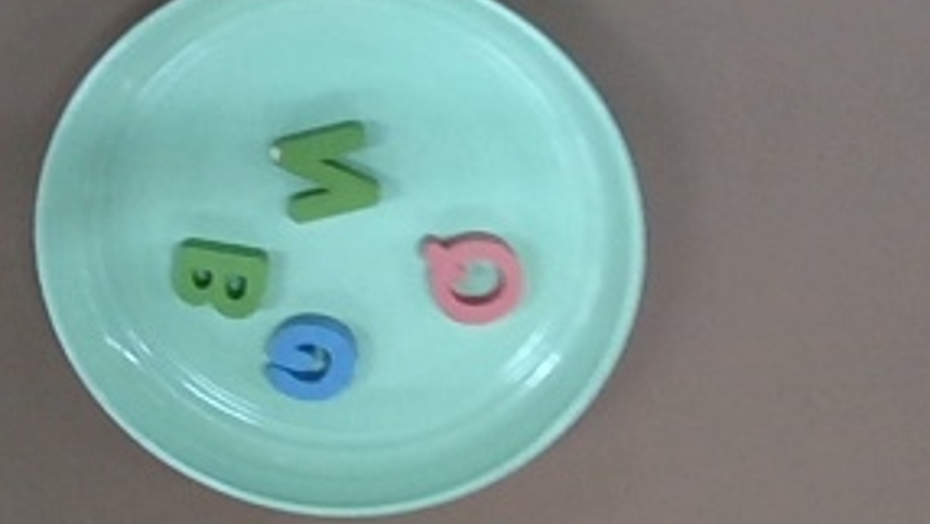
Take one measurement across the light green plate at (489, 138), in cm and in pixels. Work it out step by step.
Real size ≈ 19.6 cm
Edge pixels: (37, 235), (642, 235)
Size in pixels = 642 − 37 = 605 px
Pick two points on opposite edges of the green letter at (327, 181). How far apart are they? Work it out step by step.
Real size ≈ 2.9 cm
Edge pixels: (315, 132), (336, 214)
Size in pixels = √((336 − 315)² + (214 − 132)²) = 85 px
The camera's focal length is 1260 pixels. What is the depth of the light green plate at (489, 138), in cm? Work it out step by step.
Distance = focal length × real size ÷ size in pixels = 1260 × 19.6 ÷ 605 = 40.8 cm
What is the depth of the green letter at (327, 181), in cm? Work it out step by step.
Distance = focal length × real size ÷ size in pixels = 1260 × 2.9 ÷ 85 = 43.0 cm
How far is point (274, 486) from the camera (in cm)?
44.4
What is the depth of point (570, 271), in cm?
43.2
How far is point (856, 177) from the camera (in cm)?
43.2
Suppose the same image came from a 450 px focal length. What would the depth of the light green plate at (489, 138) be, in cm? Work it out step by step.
Distance = focal length × real size ÷ size in pixels = 450 × 19.6 ÷ 605 = 14.6 cm
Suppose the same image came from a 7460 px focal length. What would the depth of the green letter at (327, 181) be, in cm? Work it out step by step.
Distance = focal length × real size ÷ size in pixels = 7460 × 2.9 ÷ 85 = 254.5 cm
